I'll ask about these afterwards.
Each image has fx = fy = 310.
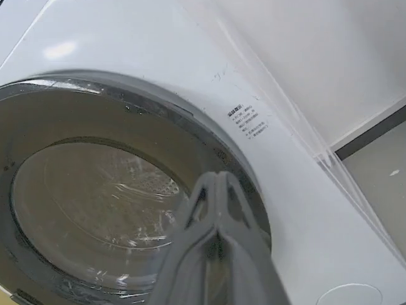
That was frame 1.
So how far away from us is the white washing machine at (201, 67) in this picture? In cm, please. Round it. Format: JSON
{"answer_cm": 36}
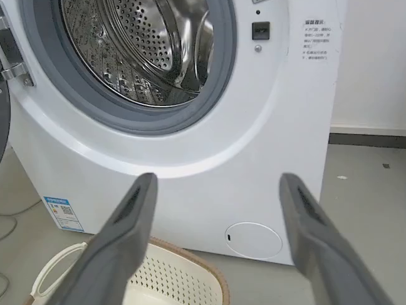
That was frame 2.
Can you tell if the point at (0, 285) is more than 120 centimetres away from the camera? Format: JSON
{"answer": false}
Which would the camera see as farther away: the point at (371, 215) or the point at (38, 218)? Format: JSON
{"answer": "point at (38, 218)"}
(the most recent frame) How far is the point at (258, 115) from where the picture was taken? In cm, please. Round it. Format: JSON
{"answer_cm": 46}
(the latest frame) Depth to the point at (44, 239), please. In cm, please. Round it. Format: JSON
{"answer_cm": 80}
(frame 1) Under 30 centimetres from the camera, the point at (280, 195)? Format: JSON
{"answer": false}
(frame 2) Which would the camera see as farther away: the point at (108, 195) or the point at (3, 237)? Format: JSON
{"answer": "point at (3, 237)"}
